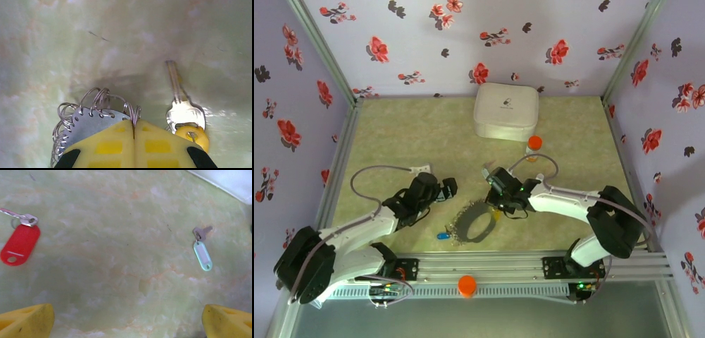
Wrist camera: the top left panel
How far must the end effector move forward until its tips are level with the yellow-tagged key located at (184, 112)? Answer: The yellow-tagged key located at (184, 112) is 0.9 in ahead.
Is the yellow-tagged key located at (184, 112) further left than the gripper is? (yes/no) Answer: no
